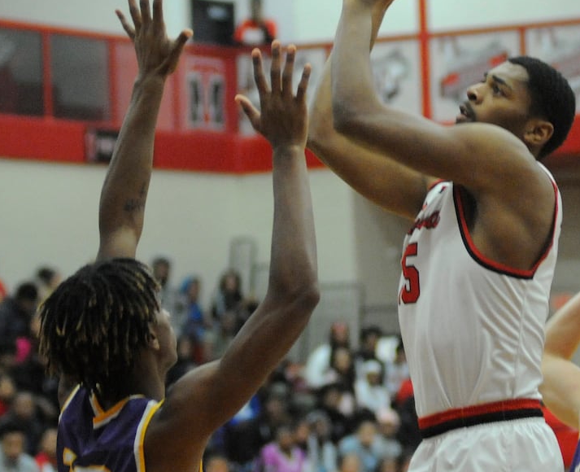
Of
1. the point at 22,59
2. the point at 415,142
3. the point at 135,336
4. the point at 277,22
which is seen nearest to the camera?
the point at 135,336

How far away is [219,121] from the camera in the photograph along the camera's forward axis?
18.7m

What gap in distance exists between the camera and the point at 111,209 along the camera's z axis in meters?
3.57

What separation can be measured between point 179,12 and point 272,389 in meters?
8.59

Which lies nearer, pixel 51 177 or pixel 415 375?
pixel 415 375

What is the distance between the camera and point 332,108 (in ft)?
11.7

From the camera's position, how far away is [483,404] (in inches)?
140

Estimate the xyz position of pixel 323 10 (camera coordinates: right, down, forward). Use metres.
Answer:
(0.47, -3.19, 20.00)

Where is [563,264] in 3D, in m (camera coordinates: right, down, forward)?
(3.52, 0.36, 18.27)

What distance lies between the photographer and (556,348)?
437cm

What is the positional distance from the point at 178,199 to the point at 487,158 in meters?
15.1

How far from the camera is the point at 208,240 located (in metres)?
18.8

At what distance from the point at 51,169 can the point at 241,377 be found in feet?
47.8

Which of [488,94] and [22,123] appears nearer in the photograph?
[488,94]

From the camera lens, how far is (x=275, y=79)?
9.31 feet

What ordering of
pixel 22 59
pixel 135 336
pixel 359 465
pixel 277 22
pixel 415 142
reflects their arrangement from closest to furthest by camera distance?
1. pixel 135 336
2. pixel 415 142
3. pixel 359 465
4. pixel 22 59
5. pixel 277 22

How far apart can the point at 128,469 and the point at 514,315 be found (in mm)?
1190

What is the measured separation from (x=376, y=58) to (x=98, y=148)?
140 inches

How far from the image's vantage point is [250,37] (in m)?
19.5

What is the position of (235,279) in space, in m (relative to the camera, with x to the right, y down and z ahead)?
(-0.66, 0.53, 17.39)

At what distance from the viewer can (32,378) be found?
12944 mm

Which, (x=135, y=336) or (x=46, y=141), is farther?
(x=46, y=141)

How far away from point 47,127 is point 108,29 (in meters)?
4.36
